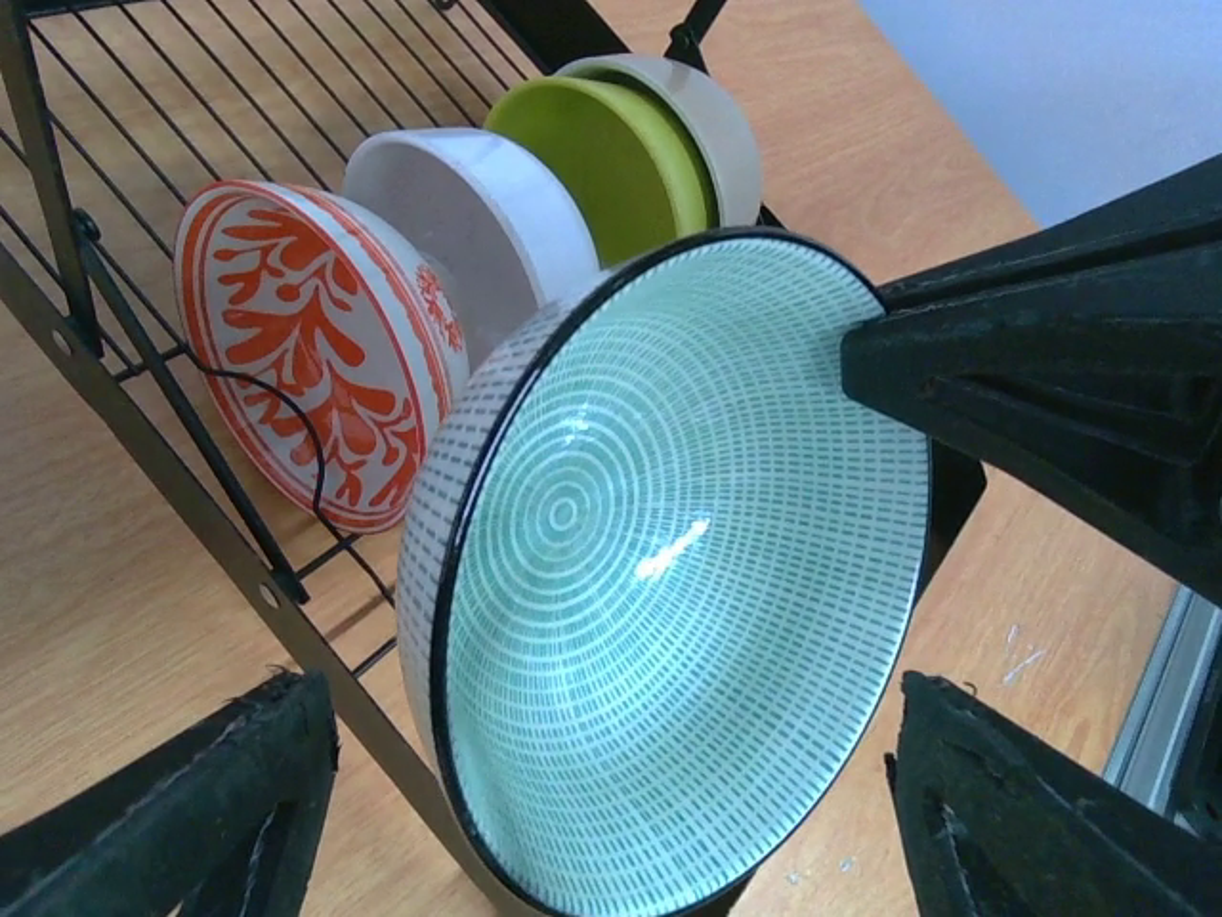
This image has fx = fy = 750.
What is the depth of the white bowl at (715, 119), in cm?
30.0
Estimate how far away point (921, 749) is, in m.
0.08
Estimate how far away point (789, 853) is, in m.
0.31
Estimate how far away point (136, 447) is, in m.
0.23
